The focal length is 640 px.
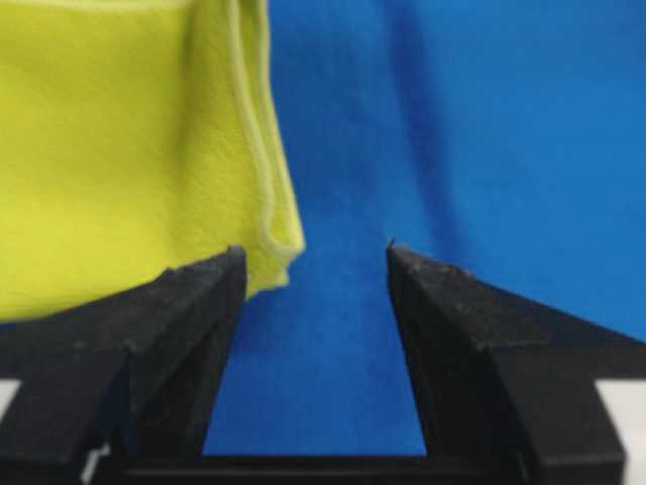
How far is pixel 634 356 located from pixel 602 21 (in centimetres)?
26.3

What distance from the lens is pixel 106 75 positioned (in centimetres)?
28.1

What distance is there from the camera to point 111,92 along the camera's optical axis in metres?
0.279

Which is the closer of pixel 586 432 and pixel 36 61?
pixel 586 432

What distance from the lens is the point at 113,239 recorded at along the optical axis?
25.8 cm

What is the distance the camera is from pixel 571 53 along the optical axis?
29.0cm

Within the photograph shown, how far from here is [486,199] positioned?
10.72 inches

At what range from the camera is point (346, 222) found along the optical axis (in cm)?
27.0

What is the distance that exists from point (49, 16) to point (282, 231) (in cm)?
14.8

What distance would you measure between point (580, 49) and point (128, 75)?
20.3 centimetres

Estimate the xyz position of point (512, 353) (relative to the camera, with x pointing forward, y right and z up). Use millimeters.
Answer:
(79, 25, -14)

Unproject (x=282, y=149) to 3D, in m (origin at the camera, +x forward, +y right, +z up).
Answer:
(0.279, -0.013, 0.039)

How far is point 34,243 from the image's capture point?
10.11 inches

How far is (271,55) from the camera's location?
288mm

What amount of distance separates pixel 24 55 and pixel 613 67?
26.2cm

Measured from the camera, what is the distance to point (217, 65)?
26.6 cm

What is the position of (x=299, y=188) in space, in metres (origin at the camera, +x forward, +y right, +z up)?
(0.274, -0.005, 0.021)

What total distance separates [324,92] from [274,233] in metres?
0.078

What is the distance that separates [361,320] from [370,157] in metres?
0.071

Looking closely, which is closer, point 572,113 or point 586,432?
point 586,432
